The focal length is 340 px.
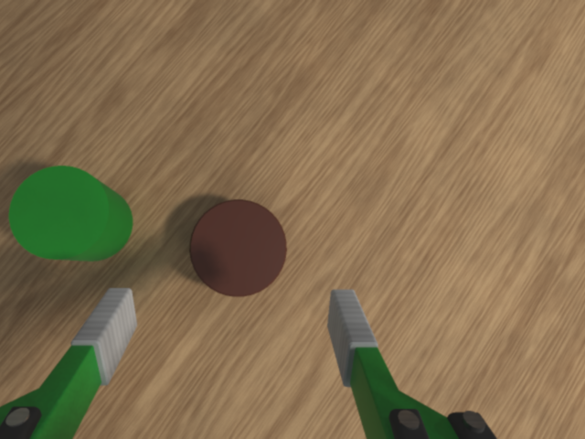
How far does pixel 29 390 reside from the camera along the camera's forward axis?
188 millimetres

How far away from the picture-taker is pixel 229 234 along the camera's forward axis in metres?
0.198

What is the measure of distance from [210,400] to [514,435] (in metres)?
0.200

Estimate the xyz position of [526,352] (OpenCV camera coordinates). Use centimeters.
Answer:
(15.7, 9.1, 25.2)

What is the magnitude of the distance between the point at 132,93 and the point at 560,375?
34.8 cm

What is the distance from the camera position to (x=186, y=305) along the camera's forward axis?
0.696ft

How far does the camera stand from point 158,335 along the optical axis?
0.677ft

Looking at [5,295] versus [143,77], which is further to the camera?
[143,77]

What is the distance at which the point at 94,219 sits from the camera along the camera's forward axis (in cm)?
16.6

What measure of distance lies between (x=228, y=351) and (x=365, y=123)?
0.182 m

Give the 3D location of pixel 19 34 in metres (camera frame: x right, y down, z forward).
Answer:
(-0.185, -0.125, 0.215)

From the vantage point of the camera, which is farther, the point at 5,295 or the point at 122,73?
the point at 122,73

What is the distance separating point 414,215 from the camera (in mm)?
251

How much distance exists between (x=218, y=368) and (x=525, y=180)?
254mm

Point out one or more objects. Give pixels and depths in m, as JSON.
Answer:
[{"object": "cylinder", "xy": [238, 248], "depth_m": 0.198}]

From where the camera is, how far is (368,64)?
0.261 metres

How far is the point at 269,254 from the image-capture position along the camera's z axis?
0.201m
